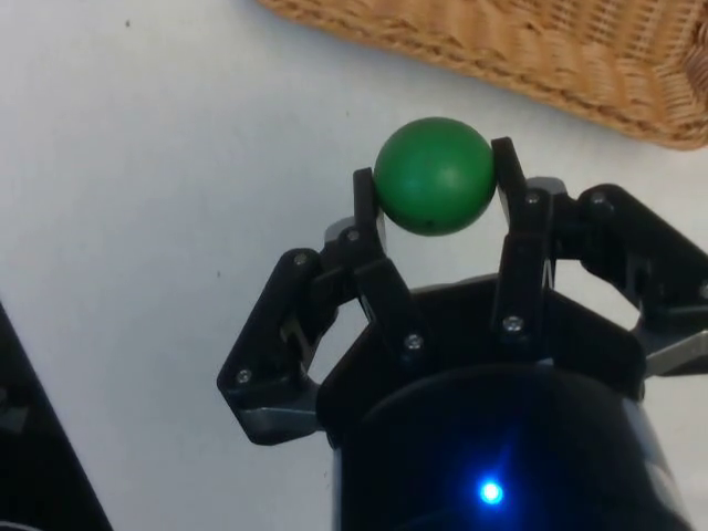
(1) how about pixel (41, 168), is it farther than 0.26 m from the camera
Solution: yes
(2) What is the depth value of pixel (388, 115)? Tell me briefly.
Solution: The image puts pixel (388, 115) at a depth of 0.446 m.
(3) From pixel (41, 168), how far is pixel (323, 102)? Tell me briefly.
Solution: The straight-line distance between pixel (41, 168) and pixel (323, 102) is 0.210 m.
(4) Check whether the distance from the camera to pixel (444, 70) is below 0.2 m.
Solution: no
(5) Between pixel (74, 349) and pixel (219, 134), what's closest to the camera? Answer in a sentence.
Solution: Comparing how far pixel (74, 349) and pixel (219, 134) are from the camera, the nearer is pixel (219, 134).
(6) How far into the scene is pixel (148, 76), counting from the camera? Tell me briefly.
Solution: The camera is separated from pixel (148, 76) by 0.444 m.
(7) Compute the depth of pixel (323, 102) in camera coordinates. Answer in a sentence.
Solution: The estimated depth of pixel (323, 102) from the camera is 0.444 m.
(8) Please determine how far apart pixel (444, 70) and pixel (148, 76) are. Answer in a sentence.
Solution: In the real scene, pixel (444, 70) and pixel (148, 76) are separated by 0.192 m, point to point.
